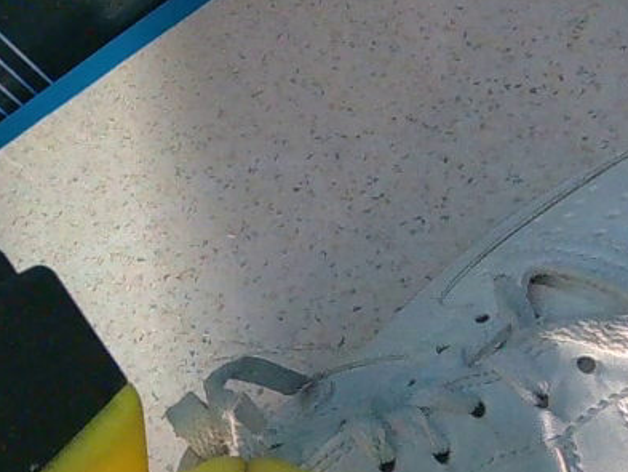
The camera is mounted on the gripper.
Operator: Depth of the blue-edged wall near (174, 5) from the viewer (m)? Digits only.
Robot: 0.50
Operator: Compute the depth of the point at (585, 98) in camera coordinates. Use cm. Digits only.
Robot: 27
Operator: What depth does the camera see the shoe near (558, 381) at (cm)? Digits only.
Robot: 14
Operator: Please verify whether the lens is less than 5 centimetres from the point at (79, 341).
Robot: No.
